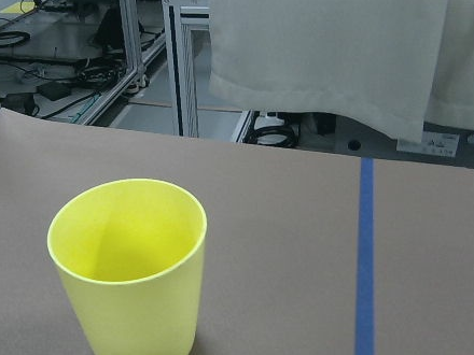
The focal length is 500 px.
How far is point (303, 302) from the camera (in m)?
0.303
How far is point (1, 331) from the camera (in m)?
0.301
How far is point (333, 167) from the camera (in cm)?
42.2
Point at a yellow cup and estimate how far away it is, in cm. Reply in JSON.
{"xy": [126, 241], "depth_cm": 28.7}
